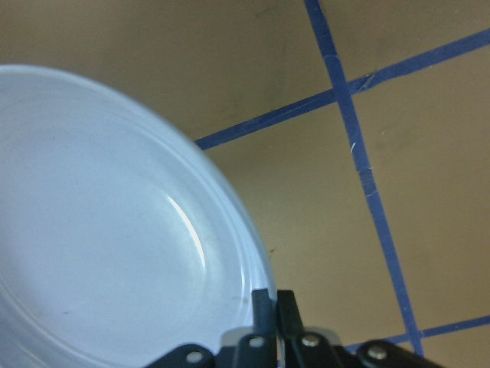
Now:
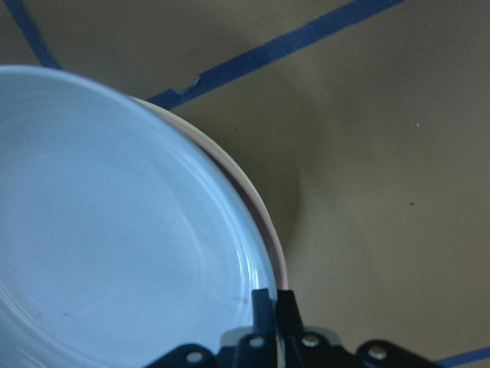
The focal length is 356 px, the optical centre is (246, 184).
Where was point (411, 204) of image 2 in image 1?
[271, 251]
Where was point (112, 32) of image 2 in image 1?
hidden
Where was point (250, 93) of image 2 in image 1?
hidden
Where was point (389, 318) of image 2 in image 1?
hidden
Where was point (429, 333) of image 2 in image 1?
hidden
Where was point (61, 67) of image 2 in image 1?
hidden
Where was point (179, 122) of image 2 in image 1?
hidden
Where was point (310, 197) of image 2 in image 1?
hidden
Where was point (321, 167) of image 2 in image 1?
hidden
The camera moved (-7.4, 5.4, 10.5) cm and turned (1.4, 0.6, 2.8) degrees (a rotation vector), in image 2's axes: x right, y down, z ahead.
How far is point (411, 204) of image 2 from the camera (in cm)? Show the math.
Match in image 1: (271, 251)
Lens distortion: small
With the camera's turn undone = (271, 251) rotated by (-1.4, -0.6, -2.8) degrees = (271, 259)
Parallax in x = 271 - 411 = -140 px
Pixels from centre = 271 - 246 = 25 px
Depth = (focal length · move right - pixels from centre · move ahead) / parallax = (356 · (-7.4) - 25 · 10.5) / (-140) = (-2634.4 - 262.5) / (-140) = -2896.9 / (-140) = 20.7 cm
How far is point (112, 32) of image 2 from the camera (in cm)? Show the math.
Match in image 1: hidden, so can't triangulate
Depth by eye ≈ 18.1 cm
